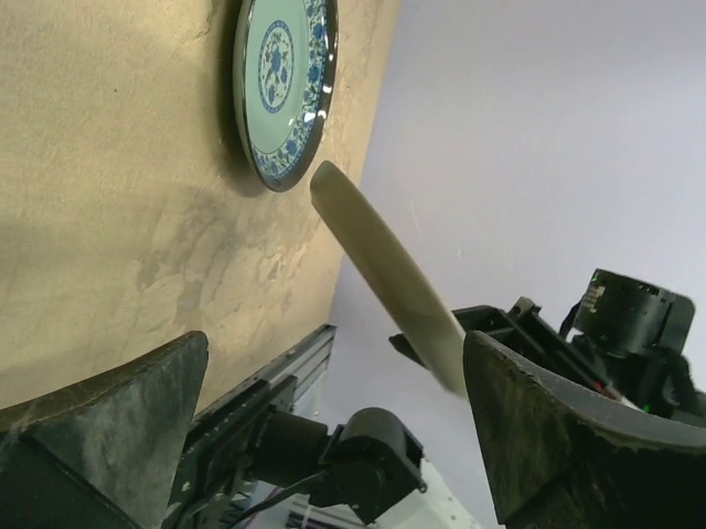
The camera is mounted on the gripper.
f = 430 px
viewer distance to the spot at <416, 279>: 15.9 centimeters
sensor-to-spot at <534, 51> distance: 61.5 centimeters
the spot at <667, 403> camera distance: 30.5 centimeters
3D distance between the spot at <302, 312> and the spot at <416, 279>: 35.5 centimeters
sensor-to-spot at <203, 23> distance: 19.5 centimeters
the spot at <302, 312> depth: 50.0 centimeters
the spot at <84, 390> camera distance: 9.0 centimeters
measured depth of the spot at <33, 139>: 13.0 centimeters
